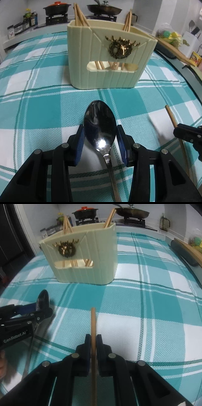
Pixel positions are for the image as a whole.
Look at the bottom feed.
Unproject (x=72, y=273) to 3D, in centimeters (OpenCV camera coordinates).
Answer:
(-6.3, -7.2, 20.1)

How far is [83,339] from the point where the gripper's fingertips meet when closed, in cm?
2.8

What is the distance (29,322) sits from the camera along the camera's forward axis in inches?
4.11

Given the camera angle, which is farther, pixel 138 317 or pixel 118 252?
pixel 118 252

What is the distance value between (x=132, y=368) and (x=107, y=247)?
17.3cm

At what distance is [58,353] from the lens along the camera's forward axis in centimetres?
13.1

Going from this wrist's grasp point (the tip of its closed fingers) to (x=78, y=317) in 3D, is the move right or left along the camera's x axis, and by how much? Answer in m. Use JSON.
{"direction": "left", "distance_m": 0.031}

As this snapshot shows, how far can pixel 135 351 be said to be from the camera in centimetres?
12.5

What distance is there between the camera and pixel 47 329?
0.521 ft

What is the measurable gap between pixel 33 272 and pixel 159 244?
65.5 cm

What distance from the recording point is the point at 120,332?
14.6cm

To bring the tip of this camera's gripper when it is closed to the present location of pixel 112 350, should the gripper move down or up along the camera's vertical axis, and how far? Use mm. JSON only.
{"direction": "down", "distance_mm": 22}

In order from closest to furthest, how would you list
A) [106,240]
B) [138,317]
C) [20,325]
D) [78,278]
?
[20,325]
[106,240]
[138,317]
[78,278]

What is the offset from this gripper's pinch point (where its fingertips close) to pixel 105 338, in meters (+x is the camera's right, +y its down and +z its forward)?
(0.017, 0.007, 0.017)

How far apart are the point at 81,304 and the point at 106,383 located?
148 millimetres

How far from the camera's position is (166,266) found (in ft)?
0.811

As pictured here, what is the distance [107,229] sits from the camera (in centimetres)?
11.8

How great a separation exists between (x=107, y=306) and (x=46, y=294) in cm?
11.9

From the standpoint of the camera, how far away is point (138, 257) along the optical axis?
277 millimetres

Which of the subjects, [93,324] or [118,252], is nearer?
[93,324]

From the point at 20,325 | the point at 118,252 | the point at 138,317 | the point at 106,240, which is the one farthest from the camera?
the point at 118,252

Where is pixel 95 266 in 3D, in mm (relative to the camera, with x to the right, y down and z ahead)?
(-9, -74, 173)

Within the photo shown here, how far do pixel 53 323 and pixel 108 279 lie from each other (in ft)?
0.478

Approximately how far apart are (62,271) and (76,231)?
0.136 metres

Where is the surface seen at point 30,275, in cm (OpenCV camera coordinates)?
(-29.2, -13.4, 30.6)

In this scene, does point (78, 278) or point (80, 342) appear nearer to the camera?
point (80, 342)

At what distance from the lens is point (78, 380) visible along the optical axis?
0.105m
